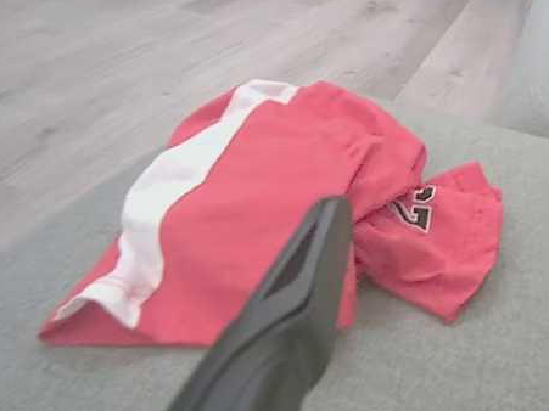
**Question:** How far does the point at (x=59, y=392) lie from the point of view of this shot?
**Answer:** The camera is 27.2 cm from the point at (x=59, y=392).

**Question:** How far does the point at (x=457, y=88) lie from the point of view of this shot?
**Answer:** The camera is 149.9 cm from the point at (x=457, y=88).

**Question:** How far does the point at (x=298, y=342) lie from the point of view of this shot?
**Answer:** The camera is 8.3 cm from the point at (x=298, y=342).

